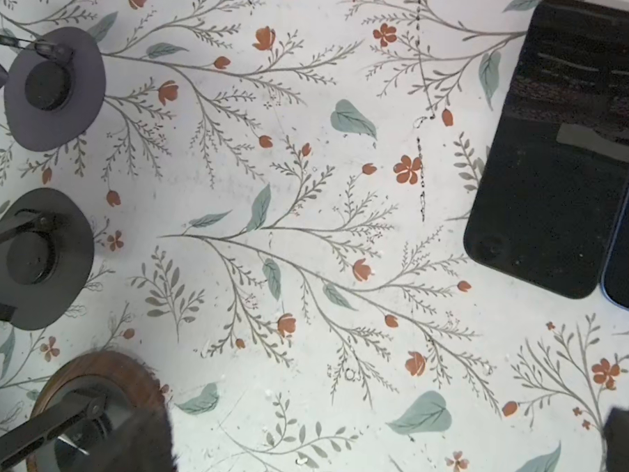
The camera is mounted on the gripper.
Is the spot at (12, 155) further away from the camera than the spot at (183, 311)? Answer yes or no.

Yes.

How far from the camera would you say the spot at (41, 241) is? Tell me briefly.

Somewhere near 0.346 metres.

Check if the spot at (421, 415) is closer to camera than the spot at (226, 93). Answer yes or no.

Yes.

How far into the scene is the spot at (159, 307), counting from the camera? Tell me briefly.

Somewhere near 0.321 metres.

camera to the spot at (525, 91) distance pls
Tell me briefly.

Looks like 0.242 metres.

